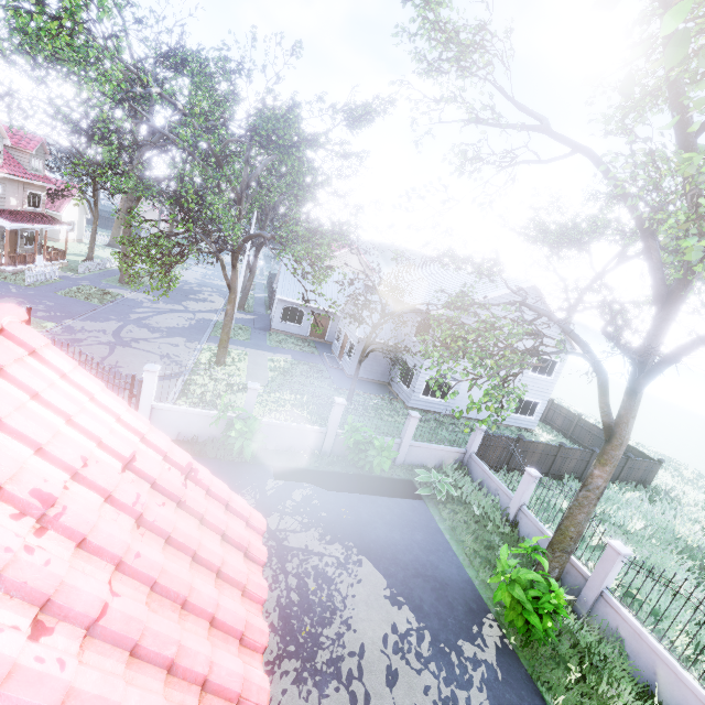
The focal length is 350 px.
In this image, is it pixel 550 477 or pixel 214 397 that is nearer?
pixel 214 397

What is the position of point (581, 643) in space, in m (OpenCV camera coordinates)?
(5.92, 7.55, 9.13)

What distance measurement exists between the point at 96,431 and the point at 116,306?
2542 centimetres

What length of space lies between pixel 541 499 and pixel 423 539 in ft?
25.2

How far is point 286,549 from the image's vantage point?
9.43 m

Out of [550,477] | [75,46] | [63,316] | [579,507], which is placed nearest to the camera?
[579,507]

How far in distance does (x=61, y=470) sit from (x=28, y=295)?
2524cm

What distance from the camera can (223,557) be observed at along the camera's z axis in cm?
423

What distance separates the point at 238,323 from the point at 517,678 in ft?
90.5

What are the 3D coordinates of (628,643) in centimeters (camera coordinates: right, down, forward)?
(698, 737, 891)

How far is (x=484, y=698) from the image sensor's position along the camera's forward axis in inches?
288

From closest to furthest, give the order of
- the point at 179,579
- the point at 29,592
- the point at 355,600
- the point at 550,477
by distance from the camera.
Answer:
the point at 29,592 < the point at 179,579 < the point at 355,600 < the point at 550,477

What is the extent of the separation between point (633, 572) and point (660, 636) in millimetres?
2076

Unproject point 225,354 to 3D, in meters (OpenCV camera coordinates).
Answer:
(-7.16, 0.09, 19.83)

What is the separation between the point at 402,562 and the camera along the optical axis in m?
10.2

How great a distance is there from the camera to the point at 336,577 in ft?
29.6

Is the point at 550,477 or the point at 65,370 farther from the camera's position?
the point at 550,477

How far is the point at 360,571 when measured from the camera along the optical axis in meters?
9.45

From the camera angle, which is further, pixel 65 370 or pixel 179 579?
pixel 65 370

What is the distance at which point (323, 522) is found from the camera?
423 inches

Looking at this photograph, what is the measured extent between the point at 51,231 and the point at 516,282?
4804cm

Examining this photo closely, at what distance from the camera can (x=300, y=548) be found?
9.59 metres

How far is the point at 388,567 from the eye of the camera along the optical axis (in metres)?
9.83
